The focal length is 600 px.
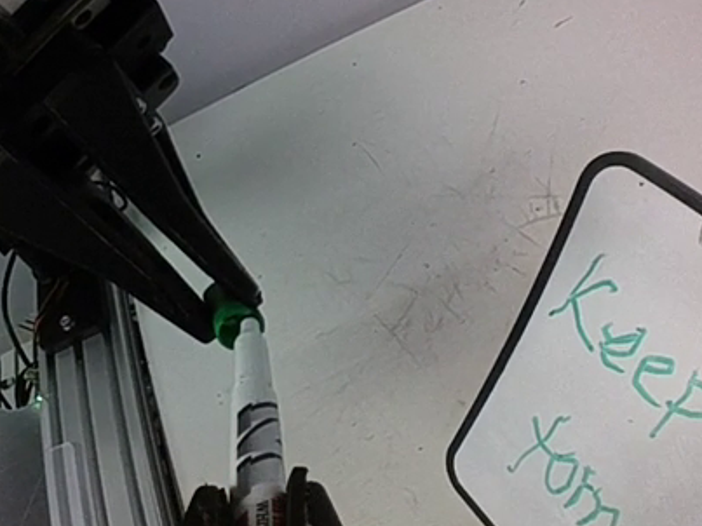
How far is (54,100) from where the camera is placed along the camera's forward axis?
13.5cm

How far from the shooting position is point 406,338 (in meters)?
0.424

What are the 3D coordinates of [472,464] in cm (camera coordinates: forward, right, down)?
(31.7, 6.9, 11.1)

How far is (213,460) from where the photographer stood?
40.1 cm

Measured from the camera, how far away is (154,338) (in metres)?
0.478

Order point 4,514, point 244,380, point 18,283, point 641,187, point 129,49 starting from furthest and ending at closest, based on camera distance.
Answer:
point 18,283
point 4,514
point 641,187
point 129,49
point 244,380

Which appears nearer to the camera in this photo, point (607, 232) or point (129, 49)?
point (129, 49)

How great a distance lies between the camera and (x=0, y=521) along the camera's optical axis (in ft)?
1.282

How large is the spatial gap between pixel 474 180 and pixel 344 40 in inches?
11.10

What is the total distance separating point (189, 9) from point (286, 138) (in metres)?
0.183

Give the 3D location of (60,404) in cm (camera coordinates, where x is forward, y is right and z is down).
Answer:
(44.7, -23.6, 12.2)

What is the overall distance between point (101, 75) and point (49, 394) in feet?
1.305

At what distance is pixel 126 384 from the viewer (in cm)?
44.5

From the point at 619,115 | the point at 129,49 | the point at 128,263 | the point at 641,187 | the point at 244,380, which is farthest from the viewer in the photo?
the point at 619,115

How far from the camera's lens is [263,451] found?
4.06 inches

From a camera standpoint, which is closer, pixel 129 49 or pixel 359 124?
pixel 129 49

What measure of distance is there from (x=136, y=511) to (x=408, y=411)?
19.9 centimetres

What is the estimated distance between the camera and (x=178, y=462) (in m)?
0.405

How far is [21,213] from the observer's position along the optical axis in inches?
5.44

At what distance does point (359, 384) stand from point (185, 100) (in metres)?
0.417

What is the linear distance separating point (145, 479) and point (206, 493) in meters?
0.347

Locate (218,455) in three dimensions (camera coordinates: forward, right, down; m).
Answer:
(0.402, -0.090, 0.137)

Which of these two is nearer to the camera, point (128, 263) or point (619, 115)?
point (128, 263)
